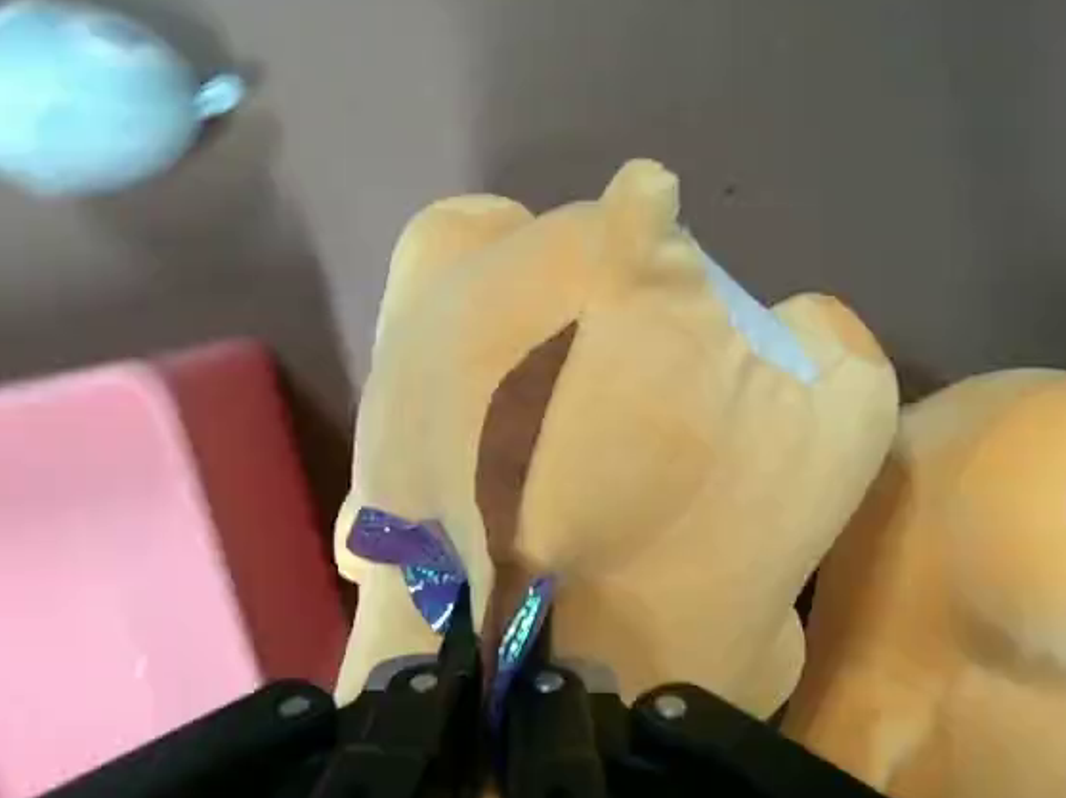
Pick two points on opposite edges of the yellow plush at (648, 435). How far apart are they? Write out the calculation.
Physical size ≈ 11.6 cm
Opposite edges: (357, 427), (888, 443)
Size in pixels = √((888 − 357)² + (443 − 427)²) = 531 px
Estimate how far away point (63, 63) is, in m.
0.25
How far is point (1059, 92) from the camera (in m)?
0.30
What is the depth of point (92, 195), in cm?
31.9
